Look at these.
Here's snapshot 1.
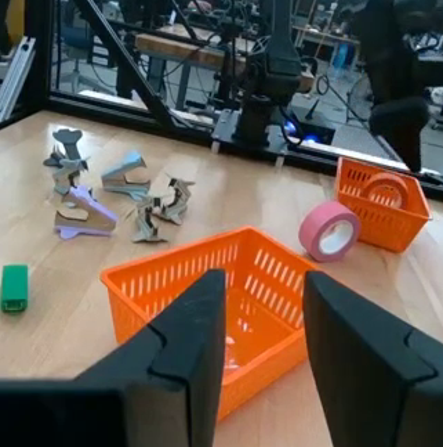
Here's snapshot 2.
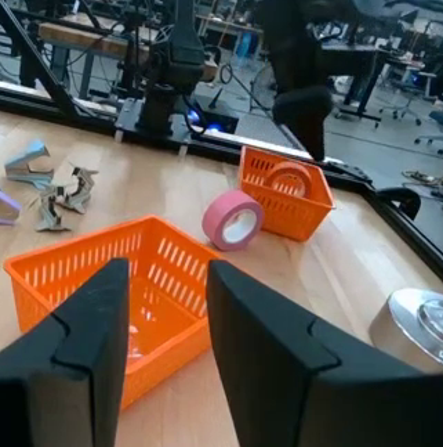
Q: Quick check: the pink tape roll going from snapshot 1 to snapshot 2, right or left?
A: left
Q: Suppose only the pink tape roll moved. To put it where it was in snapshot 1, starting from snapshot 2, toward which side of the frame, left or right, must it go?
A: right
